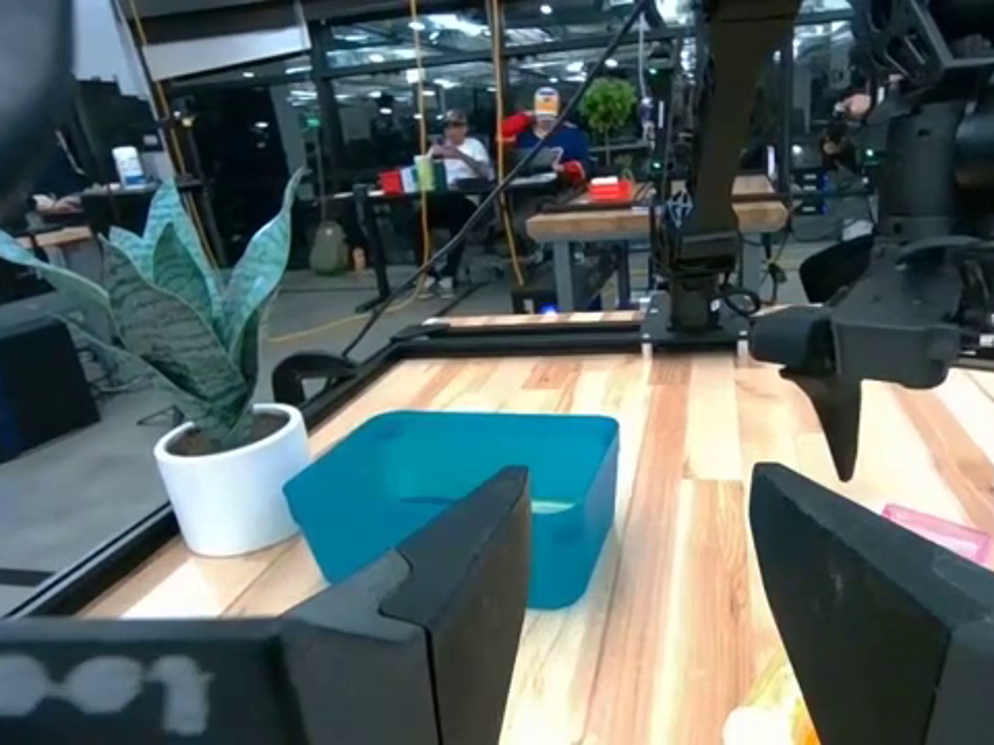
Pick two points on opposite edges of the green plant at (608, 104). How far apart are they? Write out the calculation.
True size: about 28.7 cm
Edge pixels: (589, 128), (626, 83)
Apparent size = sqrt((626 - 589)^2 + (128 - 83)^2) = 58 px
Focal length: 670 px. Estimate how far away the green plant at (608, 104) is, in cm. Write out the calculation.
Depth = focal length * true size / apparent size = 670 * 28.7 / 58 = 331.5 cm
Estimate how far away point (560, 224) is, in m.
1.907
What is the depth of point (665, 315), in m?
0.819
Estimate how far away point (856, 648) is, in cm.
7.3
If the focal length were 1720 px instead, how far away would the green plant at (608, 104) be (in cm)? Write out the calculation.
Depth = focal length * true size / apparent size = 1720 * 28.7 / 58 = 851.1 cm
